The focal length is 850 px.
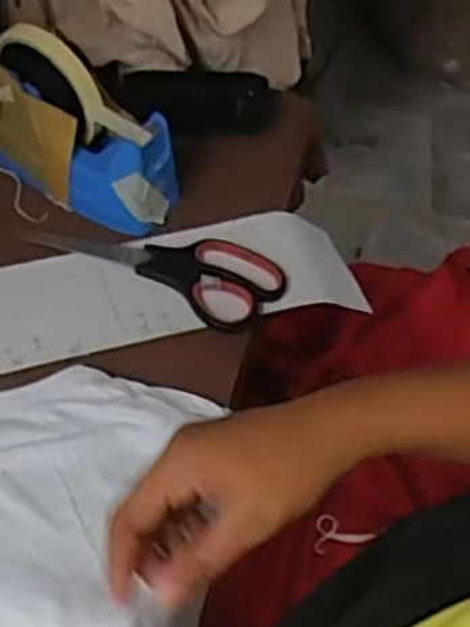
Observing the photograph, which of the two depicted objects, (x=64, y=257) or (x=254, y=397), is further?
(x=254, y=397)

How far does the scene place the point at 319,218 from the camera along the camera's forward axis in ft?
5.623

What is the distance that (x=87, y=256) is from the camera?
0.575 metres

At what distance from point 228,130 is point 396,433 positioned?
0.367 meters

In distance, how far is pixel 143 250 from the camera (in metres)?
0.582

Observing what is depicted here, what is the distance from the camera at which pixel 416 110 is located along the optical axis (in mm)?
1800

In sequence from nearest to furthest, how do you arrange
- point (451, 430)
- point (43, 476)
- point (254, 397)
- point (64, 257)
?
point (451, 430) < point (43, 476) < point (64, 257) < point (254, 397)

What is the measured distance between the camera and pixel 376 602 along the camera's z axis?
1.235 feet

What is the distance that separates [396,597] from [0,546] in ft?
0.707

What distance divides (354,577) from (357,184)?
54.08 inches

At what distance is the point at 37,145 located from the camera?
0.578m

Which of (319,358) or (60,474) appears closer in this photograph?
(60,474)

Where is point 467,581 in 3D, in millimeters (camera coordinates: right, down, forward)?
(96, 111, 355)

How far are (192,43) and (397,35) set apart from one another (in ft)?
4.138

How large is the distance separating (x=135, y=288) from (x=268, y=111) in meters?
0.202

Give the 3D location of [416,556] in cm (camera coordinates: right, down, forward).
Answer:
(8.4, 11.3, 39.7)

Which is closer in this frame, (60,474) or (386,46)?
(60,474)

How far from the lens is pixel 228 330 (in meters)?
0.554

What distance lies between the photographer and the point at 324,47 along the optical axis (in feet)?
5.779

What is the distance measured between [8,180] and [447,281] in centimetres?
49.5

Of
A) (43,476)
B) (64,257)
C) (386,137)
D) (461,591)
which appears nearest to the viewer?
(461,591)

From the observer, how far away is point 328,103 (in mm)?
1765

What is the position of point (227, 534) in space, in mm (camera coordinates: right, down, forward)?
(-3, 98, 375)
